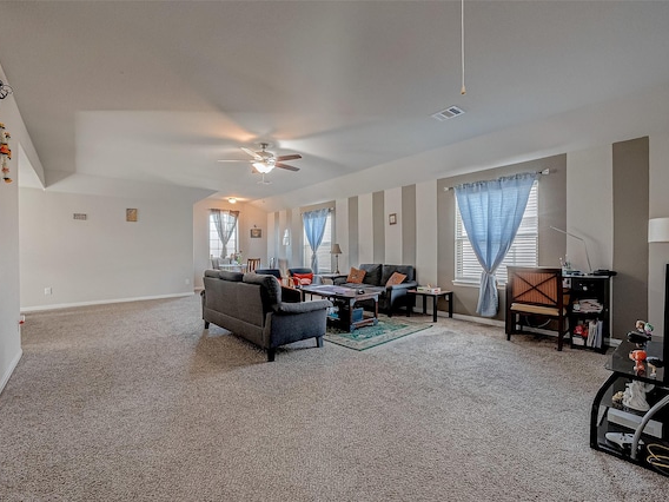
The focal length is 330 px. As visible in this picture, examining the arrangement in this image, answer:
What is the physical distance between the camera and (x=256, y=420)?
2.34m

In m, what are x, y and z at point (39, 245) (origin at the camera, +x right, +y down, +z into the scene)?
(-5.94, -0.11, 6.83)

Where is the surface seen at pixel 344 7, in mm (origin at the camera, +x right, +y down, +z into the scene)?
(64, -1512, 2072)

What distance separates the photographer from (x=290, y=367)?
3.34m

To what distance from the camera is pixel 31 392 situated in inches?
111

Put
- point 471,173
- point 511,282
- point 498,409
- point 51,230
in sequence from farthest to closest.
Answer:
point 51,230
point 471,173
point 511,282
point 498,409

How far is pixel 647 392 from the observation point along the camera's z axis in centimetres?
236

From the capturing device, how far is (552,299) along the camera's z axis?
4076 mm

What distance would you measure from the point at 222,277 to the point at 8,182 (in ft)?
7.36

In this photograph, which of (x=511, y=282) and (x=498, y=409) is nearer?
(x=498, y=409)

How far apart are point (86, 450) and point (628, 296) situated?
17.6ft

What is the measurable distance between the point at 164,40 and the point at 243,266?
8.09 m

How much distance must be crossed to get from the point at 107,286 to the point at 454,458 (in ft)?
26.6

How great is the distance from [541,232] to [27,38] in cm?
572

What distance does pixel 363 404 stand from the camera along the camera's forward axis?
8.37ft

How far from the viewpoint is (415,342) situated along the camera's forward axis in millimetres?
4220

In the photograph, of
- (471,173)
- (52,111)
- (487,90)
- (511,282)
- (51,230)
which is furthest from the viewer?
(51,230)

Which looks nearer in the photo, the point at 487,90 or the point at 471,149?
the point at 487,90

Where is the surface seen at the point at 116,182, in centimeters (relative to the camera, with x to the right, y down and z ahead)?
(-463, -146, 716)

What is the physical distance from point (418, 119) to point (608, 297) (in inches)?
123

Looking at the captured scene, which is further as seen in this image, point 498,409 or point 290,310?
point 290,310

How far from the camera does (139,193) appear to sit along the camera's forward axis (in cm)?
785

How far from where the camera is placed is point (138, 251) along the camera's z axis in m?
8.00
